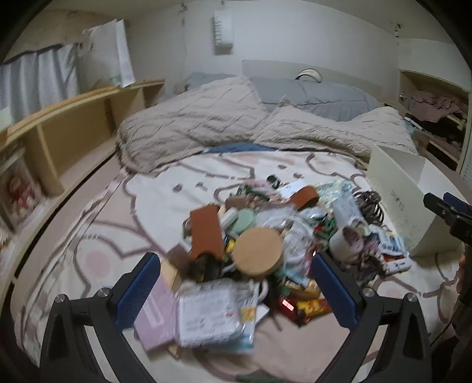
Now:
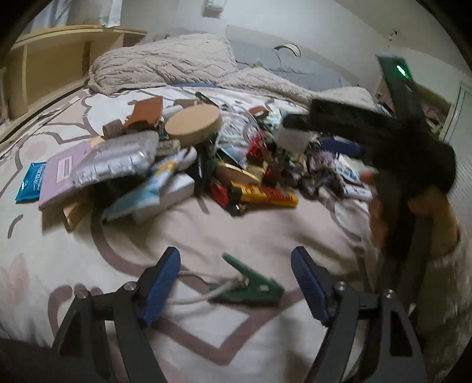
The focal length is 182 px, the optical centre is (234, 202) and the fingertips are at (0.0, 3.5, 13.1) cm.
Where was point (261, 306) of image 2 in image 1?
out of view
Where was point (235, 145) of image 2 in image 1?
[297, 265]
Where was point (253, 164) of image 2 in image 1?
[312, 277]
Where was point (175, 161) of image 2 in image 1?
[255, 305]
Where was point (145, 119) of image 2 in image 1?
[211, 252]
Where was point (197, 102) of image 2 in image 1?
[248, 201]
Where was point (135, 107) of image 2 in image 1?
[191, 221]
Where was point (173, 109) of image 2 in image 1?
[229, 215]
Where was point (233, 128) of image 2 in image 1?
[294, 250]
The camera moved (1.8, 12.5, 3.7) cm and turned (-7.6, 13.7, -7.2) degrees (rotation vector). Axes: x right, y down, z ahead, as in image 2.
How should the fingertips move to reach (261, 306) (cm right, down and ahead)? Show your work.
Same point in image 1: out of view, so can't triangulate
Depth by eye ≈ 11.1 cm
Right of the camera ≈ 1.9 cm
Down from the camera ≈ 7.3 cm
Offset = (right, down, depth) - fingertips = (1.9, 7.3, 11.1) - (0.0, 3.5, 13.1) = (1.9, 3.8, -2.0) cm
Would the fingertips close on that exact spot? no
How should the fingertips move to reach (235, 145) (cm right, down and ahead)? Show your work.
Same point in image 1: (297, 265)
Lens distortion: too large to triangulate
Depth by eye ≈ 20.5 cm
Right of the camera ≈ 0.1 cm
Down from the camera ≈ -6.7 cm
Offset = (right, down, depth) - fingertips = (0.1, -6.7, 20.5) - (0.0, 3.5, 13.1) = (0.1, -10.2, 7.4) cm
Would the fingertips close on that exact spot? no
